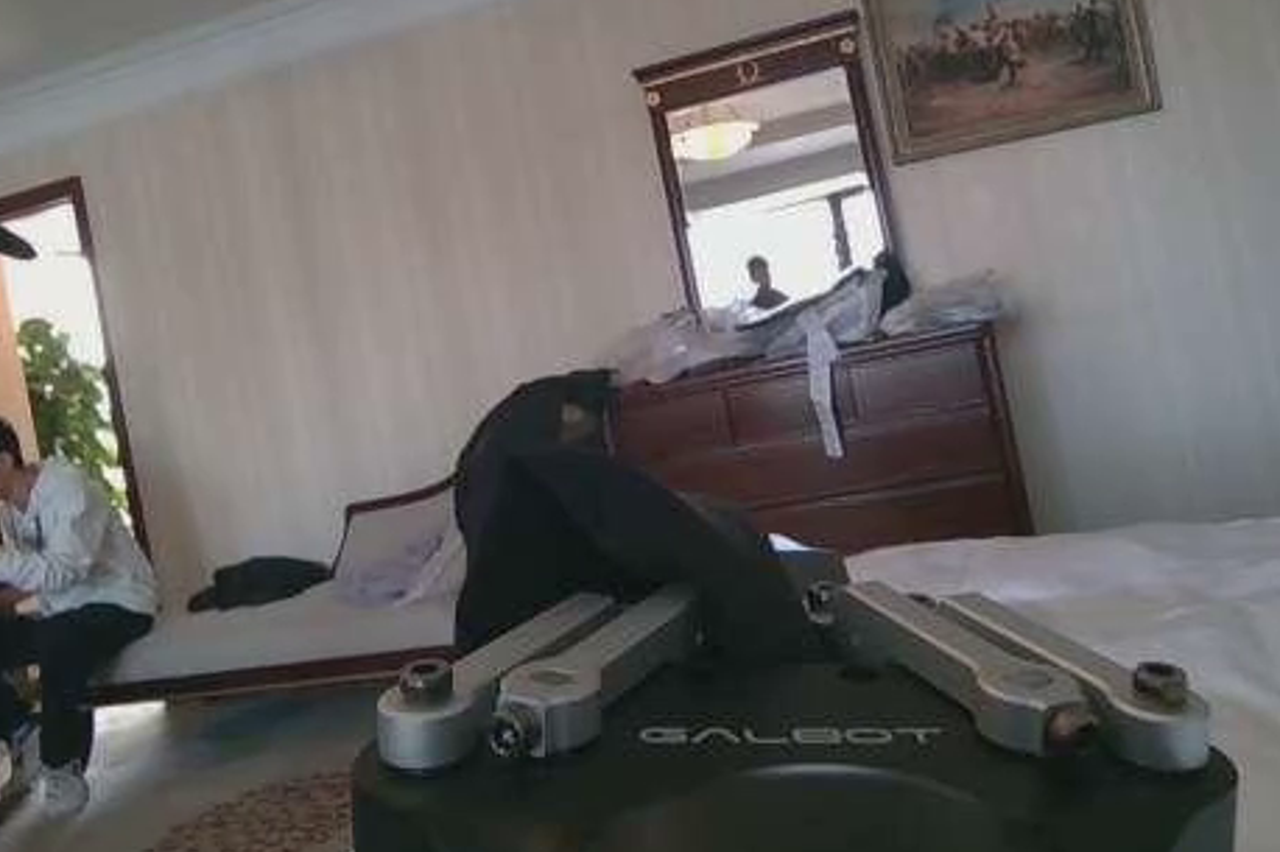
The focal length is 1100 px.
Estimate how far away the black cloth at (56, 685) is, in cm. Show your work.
Real span ≈ 42.1 cm
Edge pixels: (48, 619), (67, 760)
Span in pixels = √((67 - 48)² + (760 - 619)²) = 142 px
Depth = focal length · real span / span in pixels = 1100 · 42.1 / 142 = 326.1 cm
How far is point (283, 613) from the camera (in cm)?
346.8
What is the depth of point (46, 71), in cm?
421.2
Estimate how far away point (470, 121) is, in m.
3.861
